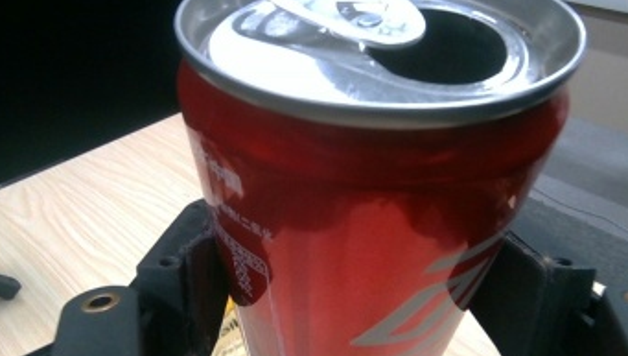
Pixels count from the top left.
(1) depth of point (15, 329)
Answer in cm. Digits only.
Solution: 36
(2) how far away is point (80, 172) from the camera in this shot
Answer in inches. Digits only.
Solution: 21
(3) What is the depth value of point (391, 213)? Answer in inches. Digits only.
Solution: 2
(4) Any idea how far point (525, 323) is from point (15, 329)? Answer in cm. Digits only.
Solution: 44
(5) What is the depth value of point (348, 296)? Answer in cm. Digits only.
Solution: 6
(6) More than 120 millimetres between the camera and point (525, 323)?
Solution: No.
